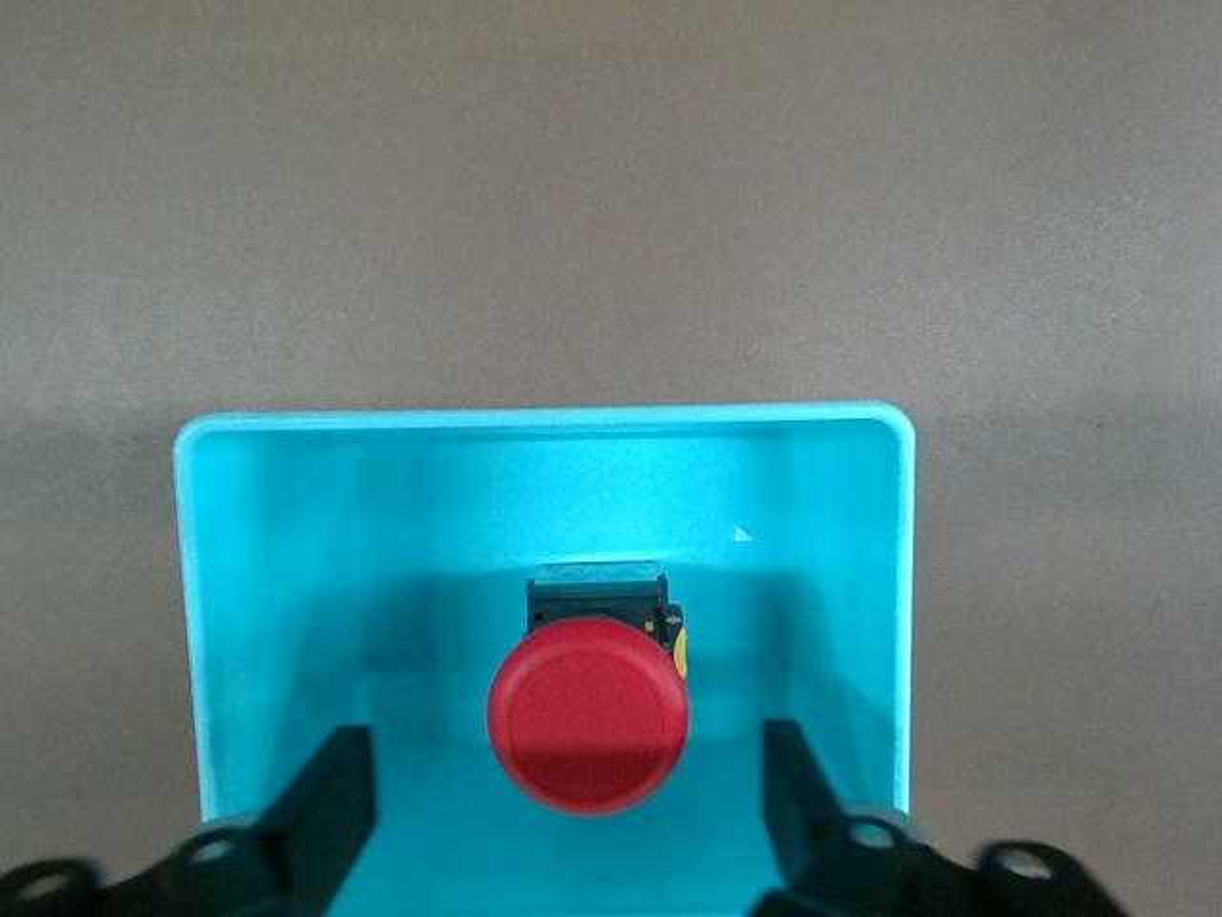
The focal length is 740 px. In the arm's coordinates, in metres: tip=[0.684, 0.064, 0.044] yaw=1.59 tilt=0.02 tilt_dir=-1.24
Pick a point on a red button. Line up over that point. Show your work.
Red button: pixel (587, 702)
Where the gripper would land: (570, 746)
Error right in the picture ≈ 0.004 m
Error up in the picture ≈ 0.016 m
Picture right, in the arm's axes = (cos(yaw), sin(yaw)) = (cos(1.59), sin(1.59)) = (-0.019, 1.000)
Picture up, in the arm's axes = (-sin(yaw), cos(yaw)) = (-1.000, -0.019)
Move = error right × picture right + error up × picture up = 0.004 × (-0.019, 1.000) + 0.016 × (-1.000, -0.019) = (-0.016, 0.004) m
Goal = tip + move = (0.684, 0.064) + (-0.016, 0.004) = (0.668, 0.068) m
Length of the move = √((-0.016)² + 0.004²) = 0.016 m
Lined up before the move (within 0.02 m)? 0.016 < 0.02, so yes
